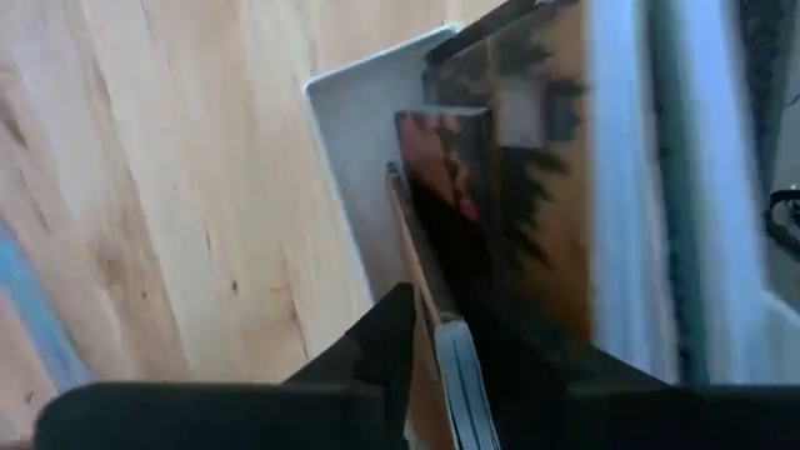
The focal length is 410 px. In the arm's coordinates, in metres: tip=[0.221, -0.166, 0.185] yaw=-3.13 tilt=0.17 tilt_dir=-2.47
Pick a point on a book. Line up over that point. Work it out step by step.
Book: pixel (430, 281)
Where the gripper would land: (441, 296)
Offset right in the picture ≈ -0.002 m
Offset up in the picture ≈ 0.003 m
Picture right, in the arm's axes = (cos(yaw), sin(yaw)) = (cos(-3.13), sin(-3.13)) = (-1.000, -0.012)
Picture up, in the arm's axes = (-sin(yaw), cos(yaw)) = (0.012, -1.000)
Move = offset right · picture right + offset up · picture up = -0.002 · (-1.000, -0.012) + 0.003 · (0.012, -1.000) = (0.002, -0.003) m
Goal = tip + move = (0.221, -0.166) + (0.002, -0.003) = (0.223, -0.169) m
Length of the move = √(0.002² + (-0.003)²) = 0.004 m
Lined up before the move (within 0.02 m)? 0.004 < 0.02, so yes
